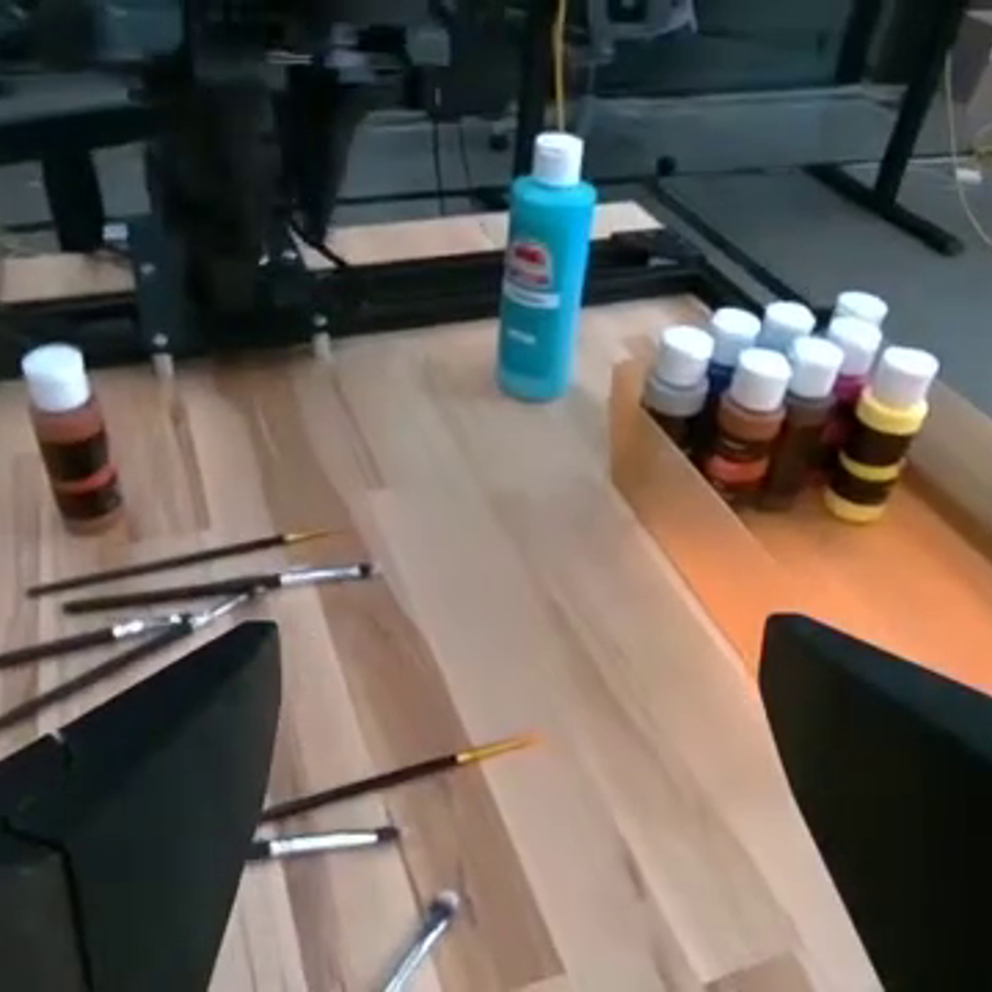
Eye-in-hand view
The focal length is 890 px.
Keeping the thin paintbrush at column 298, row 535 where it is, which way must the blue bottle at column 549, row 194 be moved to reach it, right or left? Left.
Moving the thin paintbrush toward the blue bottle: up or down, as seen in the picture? Up.
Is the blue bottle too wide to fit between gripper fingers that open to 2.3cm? Yes.
